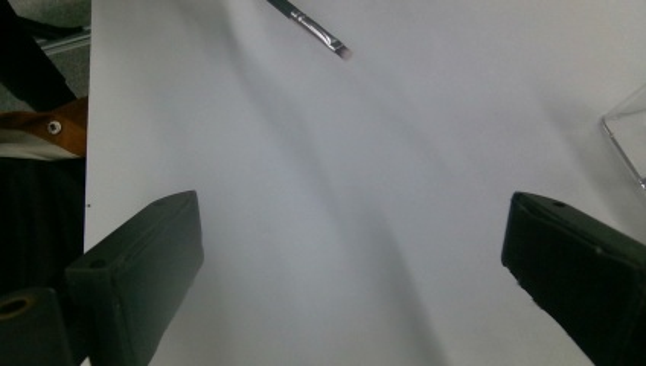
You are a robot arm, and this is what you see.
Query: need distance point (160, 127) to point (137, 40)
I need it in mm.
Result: 81 mm
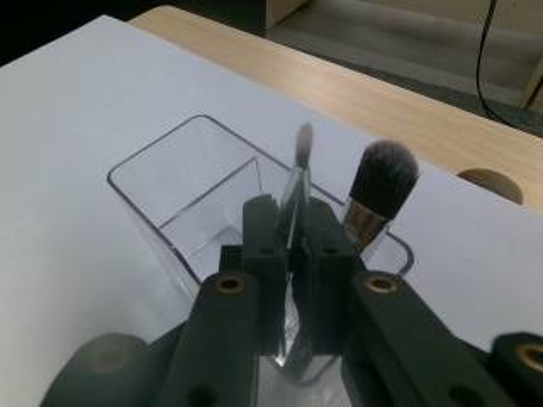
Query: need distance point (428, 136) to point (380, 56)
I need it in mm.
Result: 1352 mm
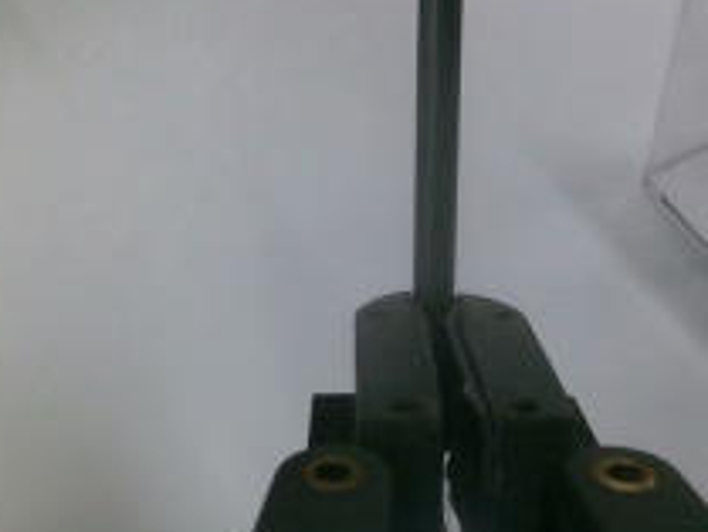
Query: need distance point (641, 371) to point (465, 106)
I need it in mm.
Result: 117 mm
